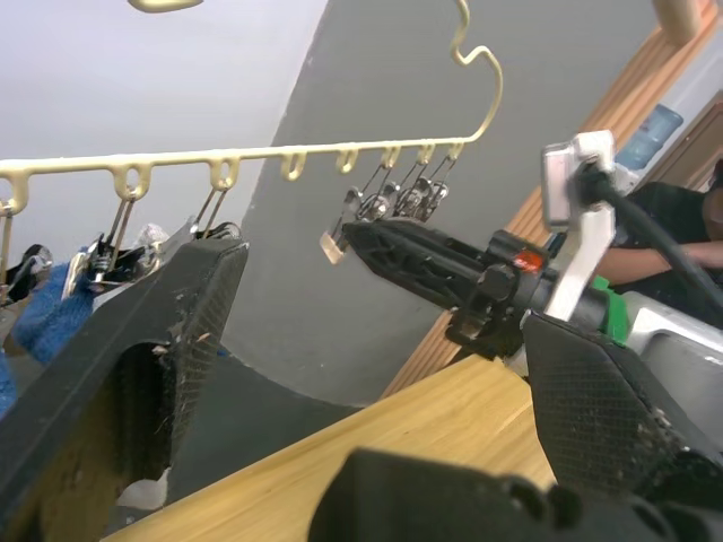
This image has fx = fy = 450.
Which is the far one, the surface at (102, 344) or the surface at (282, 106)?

the surface at (282, 106)

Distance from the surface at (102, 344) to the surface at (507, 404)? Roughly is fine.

about 556 millimeters

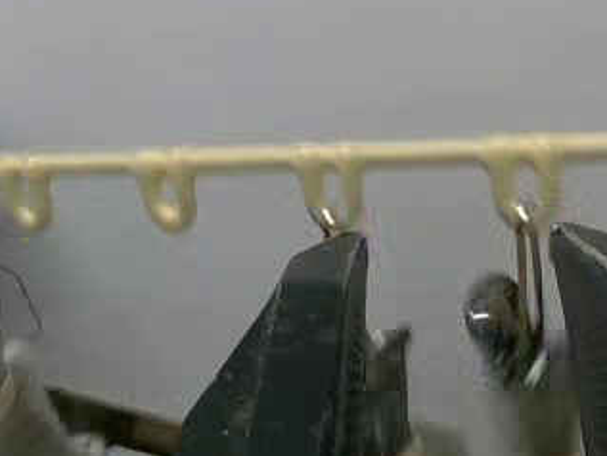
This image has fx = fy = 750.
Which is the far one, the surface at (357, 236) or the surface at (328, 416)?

the surface at (357, 236)

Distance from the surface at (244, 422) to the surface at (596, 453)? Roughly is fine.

about 42 millimeters

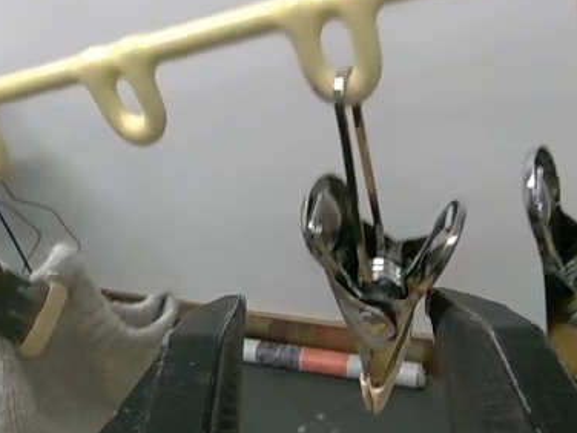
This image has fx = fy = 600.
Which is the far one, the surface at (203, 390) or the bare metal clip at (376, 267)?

the bare metal clip at (376, 267)

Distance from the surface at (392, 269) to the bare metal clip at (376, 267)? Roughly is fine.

about 3 millimeters

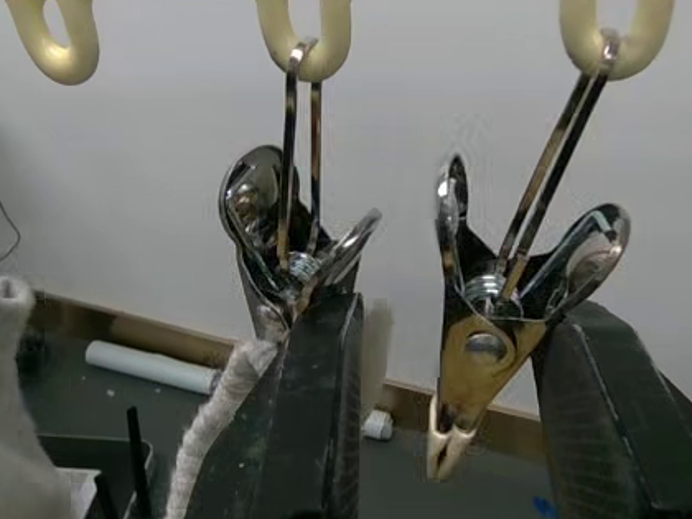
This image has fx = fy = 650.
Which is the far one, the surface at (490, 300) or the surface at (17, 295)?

the surface at (17, 295)

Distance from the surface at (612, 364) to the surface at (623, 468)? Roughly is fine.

about 14 millimeters

